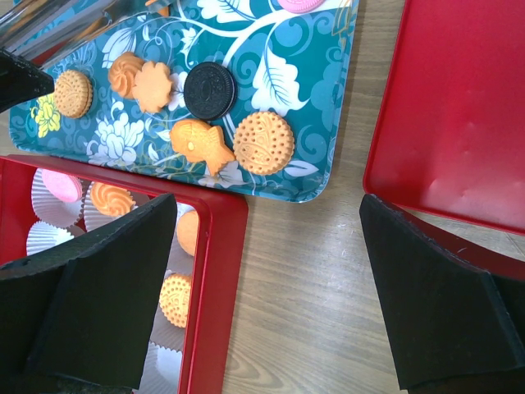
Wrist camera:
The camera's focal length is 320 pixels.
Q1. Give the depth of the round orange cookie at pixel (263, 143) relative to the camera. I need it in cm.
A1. 24.1

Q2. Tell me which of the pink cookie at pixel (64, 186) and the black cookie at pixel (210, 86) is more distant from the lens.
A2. pink cookie

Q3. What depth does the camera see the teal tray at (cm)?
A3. 24.1

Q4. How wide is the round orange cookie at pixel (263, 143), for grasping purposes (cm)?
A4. 4.8

